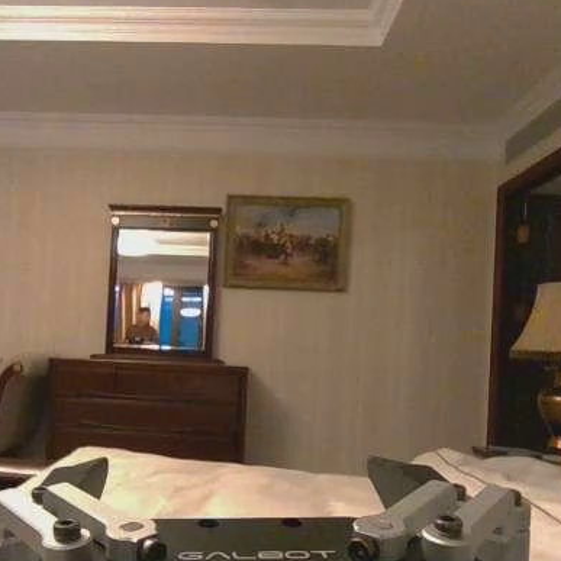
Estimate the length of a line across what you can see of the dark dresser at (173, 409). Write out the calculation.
True size ~ 110.0 cm
Opposite edges: (50, 408), (246, 411)
Apparent size = sqrt((246 - 50)**2 + (411 - 408)**2) = 196 px
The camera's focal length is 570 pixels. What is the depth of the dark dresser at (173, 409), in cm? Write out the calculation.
Depth = focal length * true size / apparent size = 570 * 110.0 / 196 = 319.9 cm
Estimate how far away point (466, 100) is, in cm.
323.4
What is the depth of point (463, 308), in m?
3.56
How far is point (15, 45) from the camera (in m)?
2.85
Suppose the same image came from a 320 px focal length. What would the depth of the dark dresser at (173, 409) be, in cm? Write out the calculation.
Depth = focal length * true size / apparent size = 320 * 110.0 / 196 = 179.6 cm
